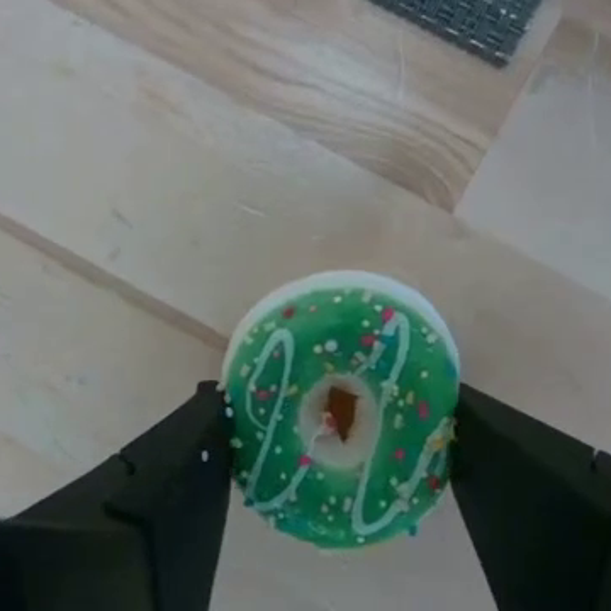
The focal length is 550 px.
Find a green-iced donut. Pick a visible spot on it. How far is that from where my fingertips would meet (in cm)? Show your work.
Where the fingertips would meet: pixel (338, 403), depth ≈ 10.9 cm
Green-iced donut: pixel (345, 338), depth ≈ 9.4 cm
Forward = object depth - fingertip depth = 9.4 - 10.9 = -1.5 cm
Right of the fingertips ≈ 0.0 cm
Down from the fingertips ≈ -1.3 cm
Straight-line distance = sqrt(forward^2 + right^2 + down^2) = sqrt((-1.5)^2 + 0.0^2 + (-1.3)^2) = 2.0 cm
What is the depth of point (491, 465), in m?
0.08
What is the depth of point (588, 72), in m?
0.10
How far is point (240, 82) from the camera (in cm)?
11.0
